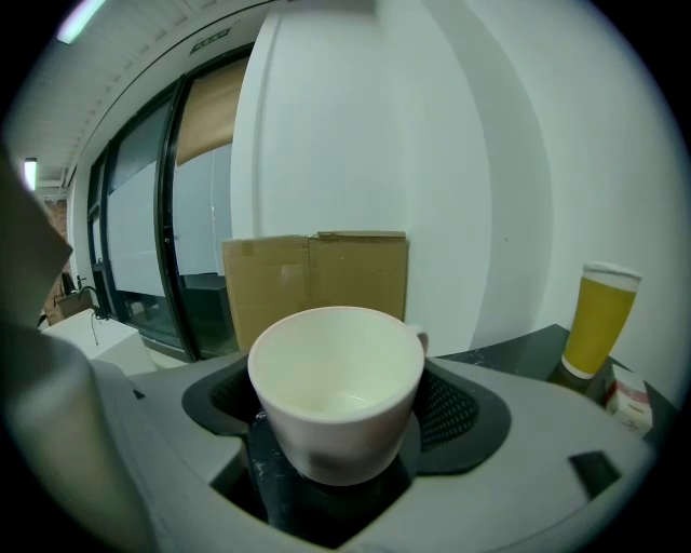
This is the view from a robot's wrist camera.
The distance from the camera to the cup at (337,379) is 10.3 cm.
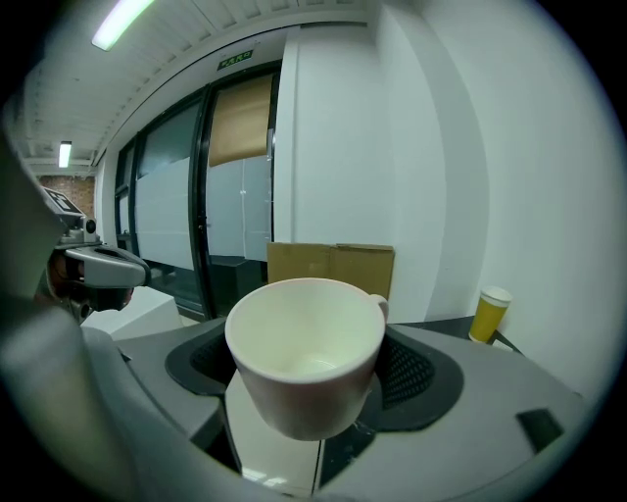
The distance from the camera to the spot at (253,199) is 106.9 cm.
